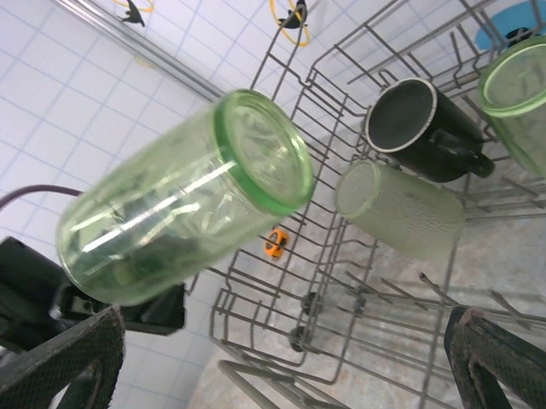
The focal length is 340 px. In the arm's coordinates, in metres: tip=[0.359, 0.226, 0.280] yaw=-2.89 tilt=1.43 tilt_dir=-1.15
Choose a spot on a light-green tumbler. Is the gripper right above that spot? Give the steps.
Light-green tumbler: at (175, 209)
Spot straight below the gripper: right of the image
Offset right in the image ≈ -0.036 m
Offset up in the image ≈ 0.064 m
Image right, in the arm's axes = (cos(yaw), sin(yaw)) = (cos(-2.89), sin(-2.89)) = (-0.969, -0.249)
Image up, in the arm's axes = (-sin(yaw), cos(yaw)) = (0.249, -0.969)
Move = offset right × image right + offset up × image up = -0.036 × (-0.969, -0.249) + 0.064 × (0.249, -0.969) = (0.051, -0.053) m
Goal = tip + move = (0.359, 0.226) + (0.051, -0.053) = (0.410, 0.173) m
Length of the move = √(0.051² + (-0.053)²) = 0.074 m
Lined up (within 0.02 m)? 0.074 ≥ 0.02, so no
